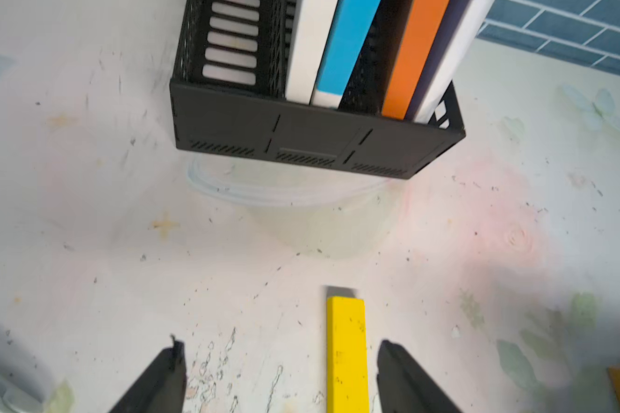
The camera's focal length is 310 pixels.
How far to the left or right of where the gripper is pointing is the yellow block at (345, 310)? (Unit: centimeters) A rough figure will do. Write numbers in words.
=> five centimetres right
After a 20 centimetres push forward along its pointing axis, is the end effector still shy of the yellow block at (345, 310)? (Y/N)
=> N
